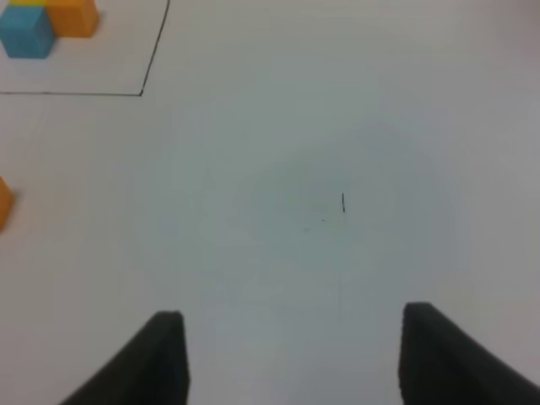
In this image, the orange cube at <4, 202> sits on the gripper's left.
